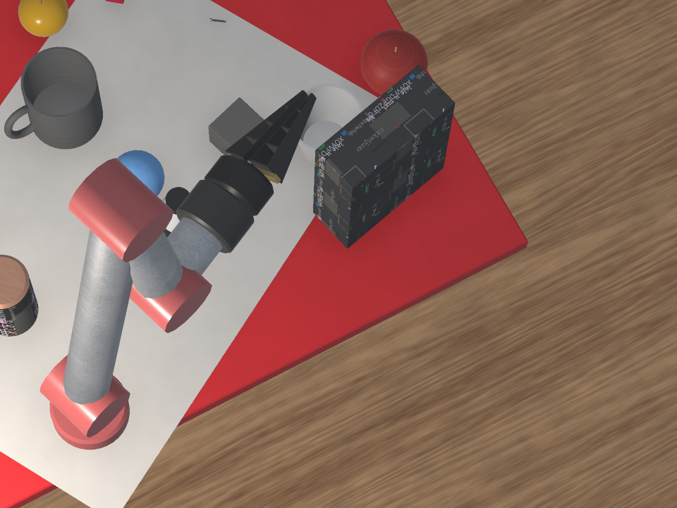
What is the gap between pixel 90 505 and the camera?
9.555ft

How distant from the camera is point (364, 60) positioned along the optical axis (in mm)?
3036

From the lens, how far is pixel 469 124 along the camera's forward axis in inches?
154.85

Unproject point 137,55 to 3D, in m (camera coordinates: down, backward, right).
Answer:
(-0.248, -3.090, -0.251)

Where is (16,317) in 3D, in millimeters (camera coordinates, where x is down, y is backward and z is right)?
(75, -2907, -378)

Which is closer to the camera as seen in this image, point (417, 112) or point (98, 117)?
point (417, 112)

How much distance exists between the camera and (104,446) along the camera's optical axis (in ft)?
9.613

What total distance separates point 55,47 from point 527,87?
3.844 ft

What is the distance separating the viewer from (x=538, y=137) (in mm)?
3929

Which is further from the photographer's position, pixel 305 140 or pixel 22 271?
pixel 305 140

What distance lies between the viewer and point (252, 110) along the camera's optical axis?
3014 mm

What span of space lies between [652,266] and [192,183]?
3.508 ft

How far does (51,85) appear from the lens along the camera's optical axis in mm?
3071

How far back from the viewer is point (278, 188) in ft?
9.974

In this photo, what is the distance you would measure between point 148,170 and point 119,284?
1.457ft

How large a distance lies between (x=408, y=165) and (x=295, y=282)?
0.213 meters
